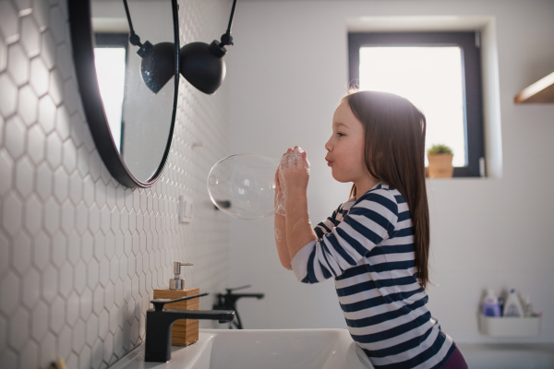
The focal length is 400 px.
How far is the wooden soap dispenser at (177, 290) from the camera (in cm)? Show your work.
Opposite edges: (176, 261), (176, 345)
True size: about 15.8 cm
Size in the image = 345 - 261 = 84 px
Depth = focal length * true size / size in the image = 400 * 15.8 / 84 = 75.2 cm
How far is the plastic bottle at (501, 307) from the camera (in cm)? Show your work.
Opposite edges: (501, 296), (501, 316)
True size: about 9.4 cm
Size in the image = 316 - 296 = 20 px
Depth = focal length * true size / size in the image = 400 * 9.4 / 20 = 188.0 cm
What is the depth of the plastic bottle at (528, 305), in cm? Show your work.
Opposite edges: (527, 294), (529, 316)
True size: about 10.2 cm
Size in the image = sqrt((529 - 527)^2 + (316 - 294)^2) = 22 px
Depth = focal length * true size / size in the image = 400 * 10.2 / 22 = 185.5 cm
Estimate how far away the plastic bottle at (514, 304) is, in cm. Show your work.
Opposite edges: (513, 288), (513, 317)
True size: about 13.1 cm
Size in the image = 317 - 288 = 29 px
Depth = focal length * true size / size in the image = 400 * 13.1 / 29 = 180.7 cm
